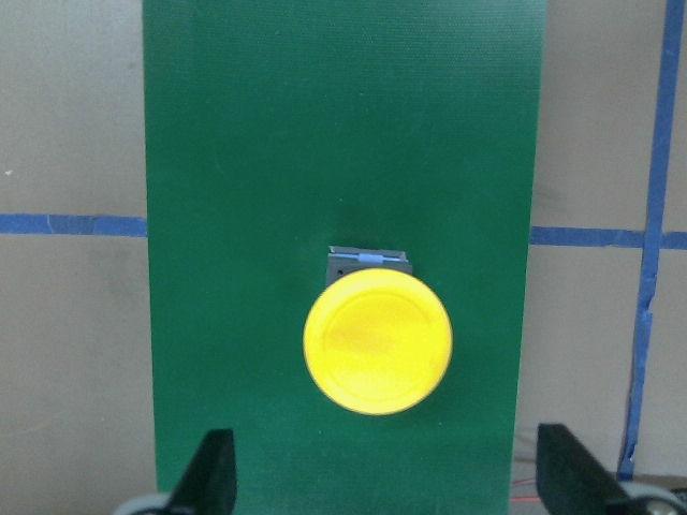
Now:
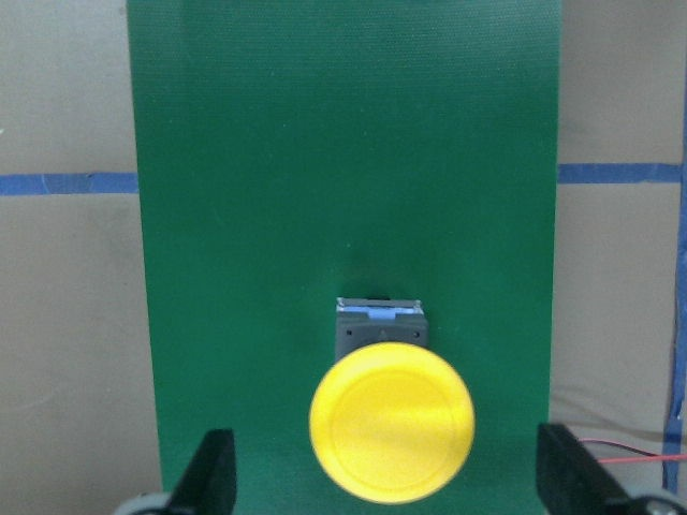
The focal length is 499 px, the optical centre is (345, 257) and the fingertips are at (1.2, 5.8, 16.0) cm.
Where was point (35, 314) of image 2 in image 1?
[34, 346]
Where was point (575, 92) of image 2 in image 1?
[551, 161]
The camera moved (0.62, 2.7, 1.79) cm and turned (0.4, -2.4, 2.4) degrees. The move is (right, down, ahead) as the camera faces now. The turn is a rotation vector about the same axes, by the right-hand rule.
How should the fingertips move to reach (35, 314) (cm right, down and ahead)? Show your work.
In image 1: (34, 346)
Lens distortion: small
With the camera's turn undone = (34, 346) rotated by (-0.4, 2.4, -2.4) degrees = (66, 360)
Shift in y = 360 − 314 = 46 px
Pixels from centre = 360 − 257 = 103 px
Depth = (focal length × move down − pixels from centre × move ahead) ÷ shift = (499 × 2.7 − 103 × 1.79) ÷ 46 = (1347.3 − 184.37) ÷ 46 = 1162.93 ÷ 46 = 25.3 cm
Right of the camera = (x − centre x) × depth ÷ focal length = (35 − 345) × 25.3 ÷ 499 = -15.7 cm
Down from the camera = (y − centre y) × depth ÷ focal length = (314 − 257) × 25.3 ÷ 499 = 2.9 cm
From the fingertips = (right, down, depth) − fingertips = (-15.7, 2.9, 25.3) − (1.2, 5.8, 16.0) = (-16.9, -2.9, 9.3) cm
If I closed now, would that point be between the fingertips? no
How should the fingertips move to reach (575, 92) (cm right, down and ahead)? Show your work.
In image 1: (551, 161)
Lens distortion: small
With the camera's turn undone = (551, 161) rotated by (-0.4, 2.4, -2.4) degrees = (571, 154)
Shift in y = 154 − 92 = 62 px
Pixels from centre = 154 − 257 = -103 px
Depth = (focal length × move down − pixels from centre × move ahead) ÷ shift = (499 × 2.7 − (-103) × 1.79) ÷ 62 = (1347.3 − (-184.37)) ÷ 62 = 1531.67 ÷ 62 = 24.7 cm
Right of the camera = (x − centre x) × depth ÷ focal length = (575 − 345) × 24.7 ÷ 499 = 11.4 cm
Down from the camera = (y − centre y) × depth ÷ focal length = (92 − 257) × 24.7 ÷ 499 = -8.2 cm
From the fingertips = (right, down, depth) − fingertips = (11.4, -8.2, 24.7) − (1.2, 5.8, 16.0) = (10.2, -14.0, 8.7) cm
If I closed now, would that point be between the fingertips? no
